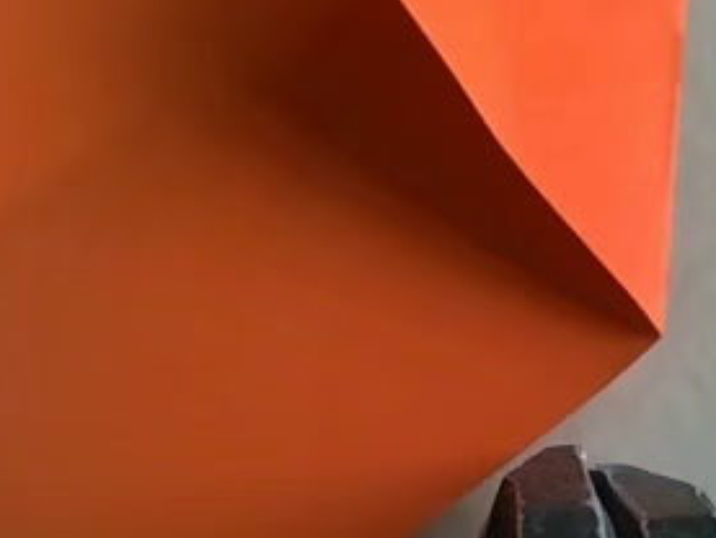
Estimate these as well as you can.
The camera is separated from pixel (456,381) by one hundred ten millimetres.
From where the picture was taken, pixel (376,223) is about one hundred twenty millimetres away.
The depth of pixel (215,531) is one hundred twelve millimetres.
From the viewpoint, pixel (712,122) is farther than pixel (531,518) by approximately forty-nine millimetres.
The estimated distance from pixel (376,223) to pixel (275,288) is fourteen millimetres.
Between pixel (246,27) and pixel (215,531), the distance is sixty-seven millimetres.
